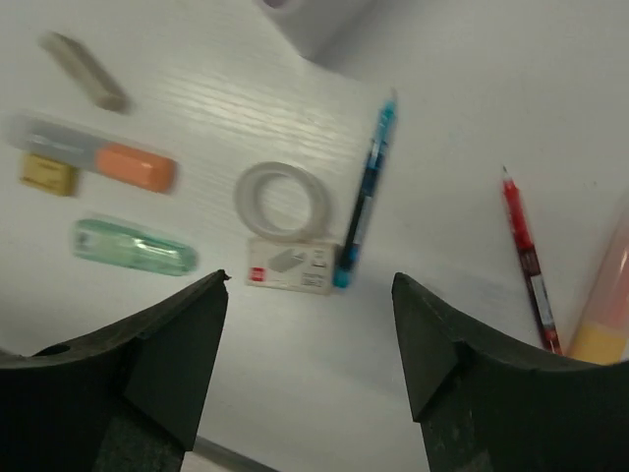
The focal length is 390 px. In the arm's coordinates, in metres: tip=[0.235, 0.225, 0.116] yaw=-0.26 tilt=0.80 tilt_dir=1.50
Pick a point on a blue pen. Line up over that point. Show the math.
Blue pen: at (376, 156)
Spot straight below the gripper: (343, 250)
Offset right in the image ≈ 0.020 m
Offset up in the image ≈ 0.058 m
Image right, in the arm's axes = (cos(yaw), sin(yaw)) = (cos(-0.26), sin(-0.26)) = (0.966, -0.257)
Image up, in the arm's axes = (-sin(yaw), cos(yaw)) = (0.257, 0.966)
Move = offset right × image right + offset up × image up = 0.020 × (0.966, -0.257) + 0.058 × (0.257, 0.966) = (0.034, 0.051) m
New position = tip + move = (0.235, 0.225) + (0.034, 0.051) = (0.269, 0.276) m
Distance to move = √(0.034² + 0.051²) = 0.061 m
Lined up already (within 0.02 m)? 0.061 ≥ 0.02, so no
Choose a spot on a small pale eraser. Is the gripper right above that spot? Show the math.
Small pale eraser: at (287, 265)
Spot straight below the gripper: (343, 250)
Offset right in the image ≈ -0.032 m
Offset up in the image ≈ -0.008 m
Image right, in the arm's axes = (cos(yaw), sin(yaw)) = (cos(-0.26), sin(-0.26)) = (0.966, -0.257)
Image up, in the arm's axes = (-sin(yaw), cos(yaw)) = (0.257, 0.966)
Move = offset right × image right + offset up × image up = -0.032 × (0.966, -0.257) + (-0.008) × (0.257, 0.966) = (-0.033, 0.000) m
New position = tip + move = (0.235, 0.225) + (-0.033, 0.000) = (0.202, 0.225) m
Distance to move = √((-0.033)² + 0.000²) = 0.033 m
Lined up (within 0.02 m)? 0.033 ≥ 0.02, so no
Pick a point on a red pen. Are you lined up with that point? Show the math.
Red pen: at (527, 253)
Spot straight below the gripper: (343, 250)
Offset right in the image ≈ 0.107 m
Offset up in the image ≈ 0.002 m
Image right, in the arm's axes = (cos(yaw), sin(yaw)) = (cos(-0.26), sin(-0.26)) = (0.966, -0.257)
Image up, in the arm's axes = (-sin(yaw), cos(yaw)) = (0.257, 0.966)
Move = offset right × image right + offset up × image up = 0.107 × (0.966, -0.257) + 0.002 × (0.257, 0.966) = (0.104, -0.026) m
New position = tip + move = (0.235, 0.225) + (0.104, -0.026) = (0.339, 0.199) m
Distance to move = √(0.104² + (-0.026)²) = 0.107 m
Lined up (within 0.02 m)? 0.107 ≥ 0.02, so no
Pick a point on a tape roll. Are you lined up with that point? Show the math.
Tape roll: at (250, 184)
Spot straight below the gripper: (343, 250)
Offset right in the image ≈ -0.056 m
Offset up in the image ≈ 0.041 m
Image right, in the arm's axes = (cos(yaw), sin(yaw)) = (cos(-0.26), sin(-0.26)) = (0.966, -0.257)
Image up, in the arm's axes = (-sin(yaw), cos(yaw)) = (0.257, 0.966)
Move = offset right × image right + offset up × image up = -0.056 × (0.966, -0.257) + 0.041 × (0.257, 0.966) = (-0.044, 0.054) m
New position = tip + move = (0.235, 0.225) + (-0.044, 0.054) = (0.191, 0.279) m
Distance to move = √((-0.044)² + 0.054²) = 0.070 m
Lined up (within 0.02 m)? 0.070 ≥ 0.02, so no
